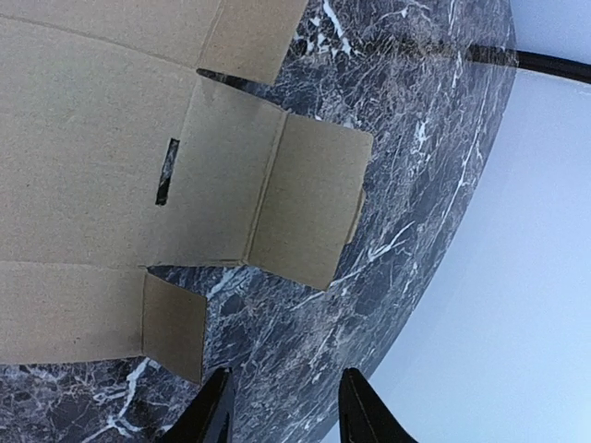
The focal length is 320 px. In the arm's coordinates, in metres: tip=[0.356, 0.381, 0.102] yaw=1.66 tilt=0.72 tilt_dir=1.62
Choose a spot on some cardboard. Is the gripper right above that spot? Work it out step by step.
Cardboard: pixel (259, 189)
Spot straight below the gripper: (174, 267)
Error right in the image ≈ 0.054 m
Error up in the image ≈ 0.028 m
Image right, in the arm's axes = (cos(yaw), sin(yaw)) = (cos(1.66), sin(1.66)) = (-0.089, 0.996)
Image up, in the arm's axes = (-sin(yaw), cos(yaw)) = (-0.996, -0.089)
Move = error right × image right + error up × image up = 0.054 × (-0.089, 0.996) + 0.028 × (-0.996, -0.089) = (-0.033, 0.051) m
Target = tip + move = (0.356, 0.381) + (-0.033, 0.051) = (0.323, 0.432) m
Length of the move = √((-0.033)² + 0.051²) = 0.061 m
Lined up (within 0.02 m)? 0.061 ≥ 0.02, so no
